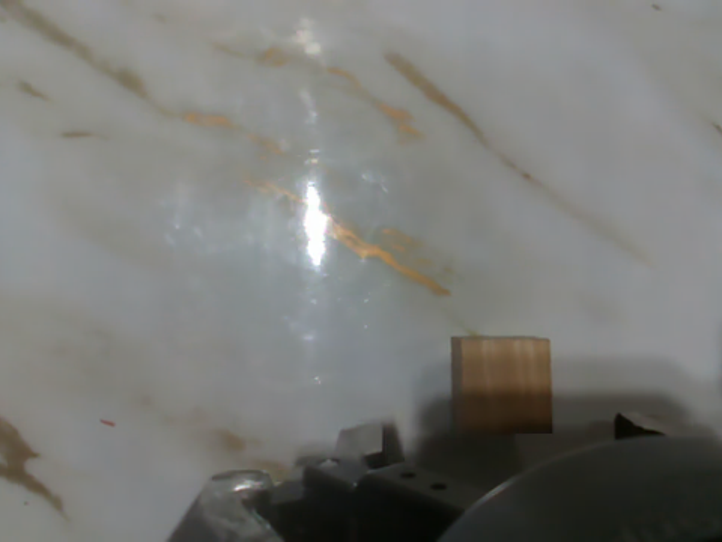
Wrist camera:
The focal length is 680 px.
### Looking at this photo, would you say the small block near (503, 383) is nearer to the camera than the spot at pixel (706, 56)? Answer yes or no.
yes

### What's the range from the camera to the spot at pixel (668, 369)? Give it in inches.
9.8 inches

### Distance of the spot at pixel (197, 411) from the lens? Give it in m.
0.250 meters

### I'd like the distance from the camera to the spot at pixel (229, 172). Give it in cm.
25.6 centimeters

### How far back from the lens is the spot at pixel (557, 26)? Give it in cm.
26.0 centimeters

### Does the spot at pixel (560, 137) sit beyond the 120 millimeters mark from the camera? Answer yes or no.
yes

